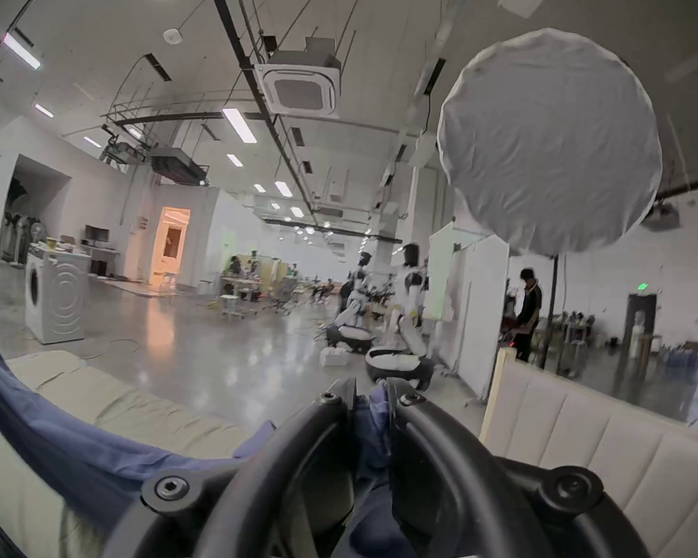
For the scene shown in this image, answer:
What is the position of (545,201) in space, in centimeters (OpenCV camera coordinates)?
(71.5, -28.2, 76.2)

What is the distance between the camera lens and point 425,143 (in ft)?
15.46

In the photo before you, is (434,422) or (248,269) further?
(248,269)

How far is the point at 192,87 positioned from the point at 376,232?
575.7 centimetres

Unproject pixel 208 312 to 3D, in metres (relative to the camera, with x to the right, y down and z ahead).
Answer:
(-2.839, 0.683, 4.878)

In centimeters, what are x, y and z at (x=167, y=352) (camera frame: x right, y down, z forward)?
(-204.3, 83.0, 248.1)

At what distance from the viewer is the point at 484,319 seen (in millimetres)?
2802

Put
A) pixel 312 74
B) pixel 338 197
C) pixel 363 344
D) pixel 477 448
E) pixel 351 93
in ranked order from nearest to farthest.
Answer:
pixel 477 448, pixel 312 74, pixel 363 344, pixel 351 93, pixel 338 197

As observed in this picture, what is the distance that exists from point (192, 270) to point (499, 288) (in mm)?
6272

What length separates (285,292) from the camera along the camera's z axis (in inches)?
247.92

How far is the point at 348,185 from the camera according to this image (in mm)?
7075

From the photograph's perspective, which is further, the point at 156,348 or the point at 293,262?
the point at 293,262

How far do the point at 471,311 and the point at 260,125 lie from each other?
5.43m

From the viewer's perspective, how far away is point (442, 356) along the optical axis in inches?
153.72

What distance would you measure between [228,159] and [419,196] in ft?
17.36

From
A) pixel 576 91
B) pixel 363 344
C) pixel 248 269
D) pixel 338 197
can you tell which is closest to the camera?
pixel 576 91

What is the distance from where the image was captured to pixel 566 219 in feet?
2.42

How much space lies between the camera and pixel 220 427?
2.399 feet

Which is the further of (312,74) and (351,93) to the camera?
(351,93)

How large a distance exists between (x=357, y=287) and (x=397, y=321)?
108.5 centimetres

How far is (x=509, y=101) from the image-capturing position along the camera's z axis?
63.7 cm

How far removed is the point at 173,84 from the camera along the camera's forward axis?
154.59 inches

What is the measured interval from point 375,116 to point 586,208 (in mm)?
5247
